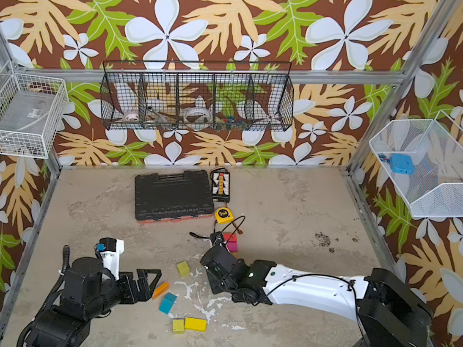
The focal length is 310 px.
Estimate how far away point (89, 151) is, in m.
1.216
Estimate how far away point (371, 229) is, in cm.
108.8
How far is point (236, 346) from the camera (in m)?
0.820
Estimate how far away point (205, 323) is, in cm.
84.5
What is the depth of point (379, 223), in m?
1.115
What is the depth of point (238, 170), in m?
1.222
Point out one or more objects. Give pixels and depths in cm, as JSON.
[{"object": "yellow rectangular block", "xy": [198, 324], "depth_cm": 84.4}, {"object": "lime cube block", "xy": [183, 268], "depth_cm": 93.6}, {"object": "black tool case", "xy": [186, 196], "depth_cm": 109.2}, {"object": "small black bit holder", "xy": [220, 177], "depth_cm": 116.8}, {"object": "teal block", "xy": [168, 301], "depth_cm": 87.1}]
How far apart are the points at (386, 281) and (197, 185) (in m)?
0.721
